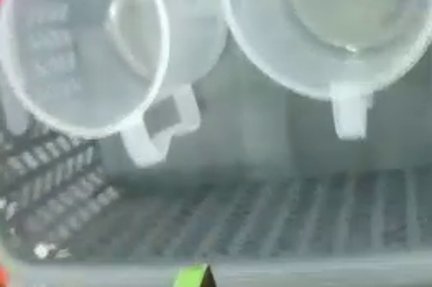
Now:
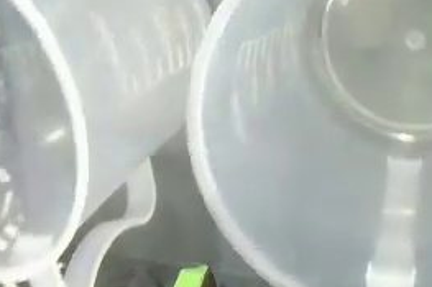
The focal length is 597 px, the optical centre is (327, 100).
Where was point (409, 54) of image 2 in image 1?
out of view
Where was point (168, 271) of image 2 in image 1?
[211, 183]
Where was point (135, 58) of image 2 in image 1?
out of view
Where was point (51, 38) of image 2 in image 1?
out of view
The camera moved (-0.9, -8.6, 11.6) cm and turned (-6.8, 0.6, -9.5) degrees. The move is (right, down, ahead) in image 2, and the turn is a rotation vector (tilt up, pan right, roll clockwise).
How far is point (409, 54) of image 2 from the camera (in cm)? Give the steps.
In image 1: out of view, so can't triangulate
Depth ≈ 23.0 cm
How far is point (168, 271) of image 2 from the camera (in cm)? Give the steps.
In image 1: (211, 183)
Lens distortion: too large to triangulate
Depth ≈ 26.7 cm
